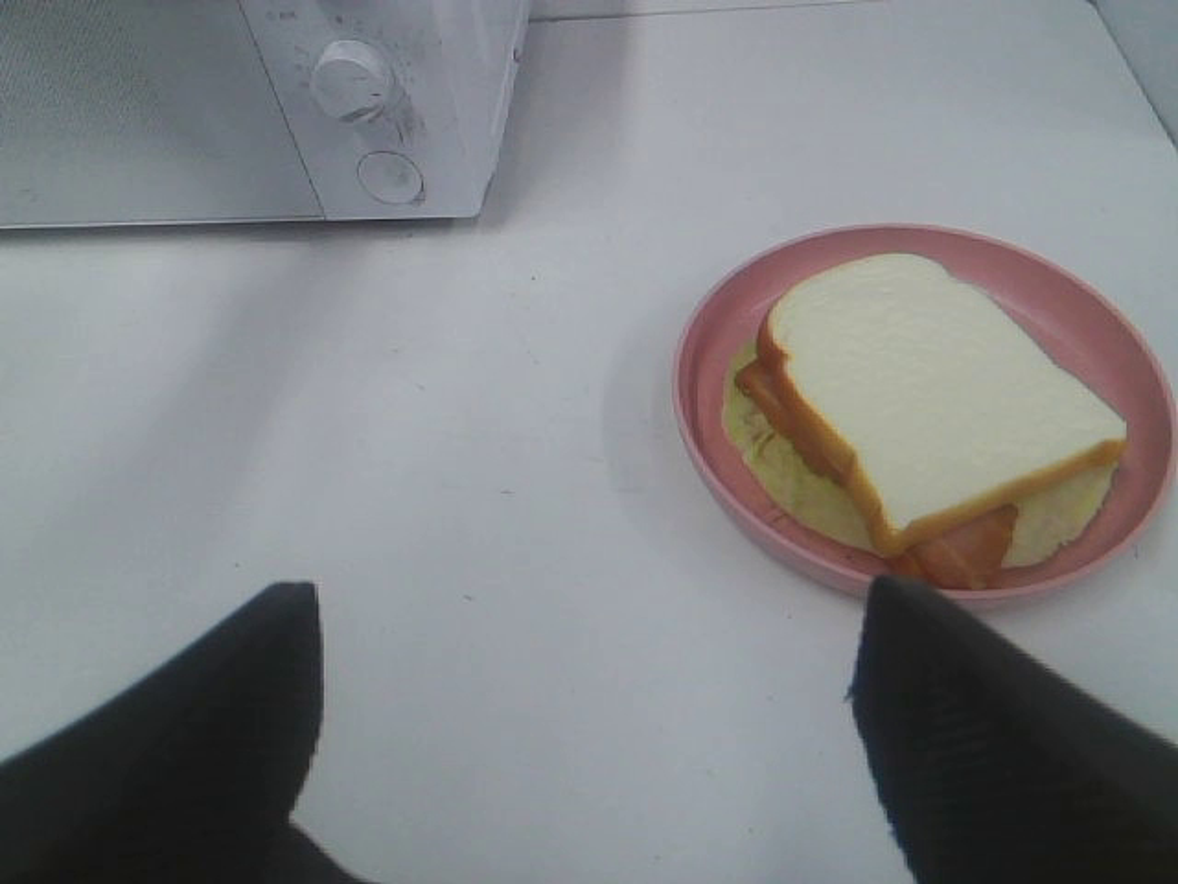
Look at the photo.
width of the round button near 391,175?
Edge to edge, the round button near 391,175 spans 35 mm.
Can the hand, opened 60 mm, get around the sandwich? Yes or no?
no
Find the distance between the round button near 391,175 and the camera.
The z-distance from the camera to the round button near 391,175 is 509 mm.
